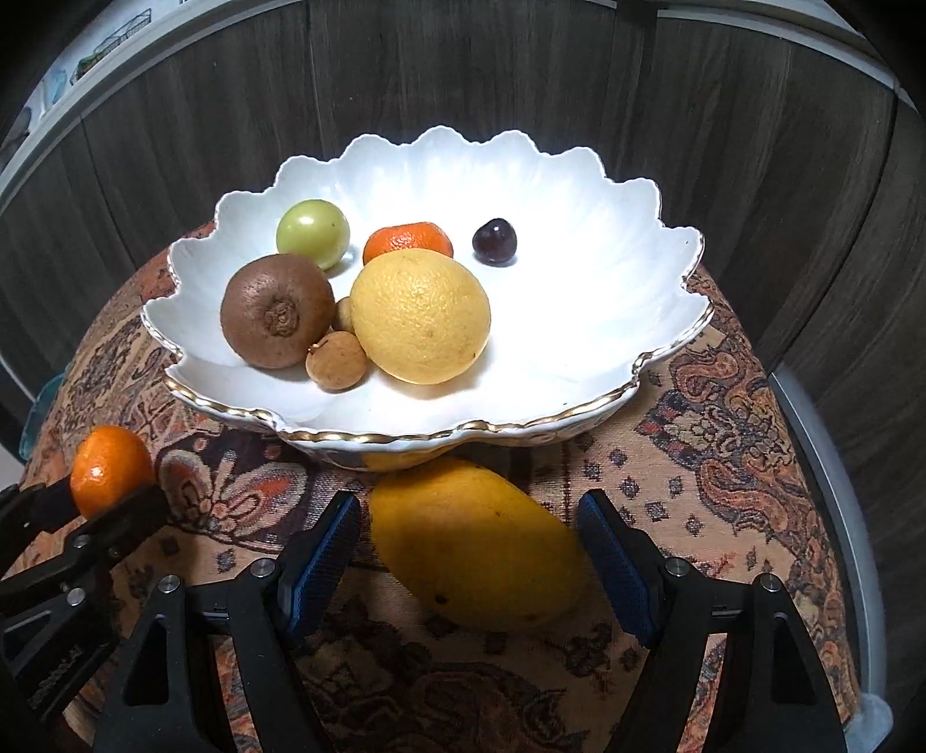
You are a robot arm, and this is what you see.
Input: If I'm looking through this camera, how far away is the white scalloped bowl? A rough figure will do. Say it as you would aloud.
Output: one hundred seventy-four millimetres
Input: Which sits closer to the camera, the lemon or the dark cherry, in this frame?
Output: the lemon
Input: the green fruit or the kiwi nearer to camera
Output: the kiwi
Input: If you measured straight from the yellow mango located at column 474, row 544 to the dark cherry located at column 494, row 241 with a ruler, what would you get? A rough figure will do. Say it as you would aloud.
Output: one hundred seventy-one millimetres
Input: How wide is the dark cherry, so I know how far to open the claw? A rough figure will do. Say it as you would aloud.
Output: twenty-seven millimetres
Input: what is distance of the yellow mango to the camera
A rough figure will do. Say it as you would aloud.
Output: ninety-three millimetres
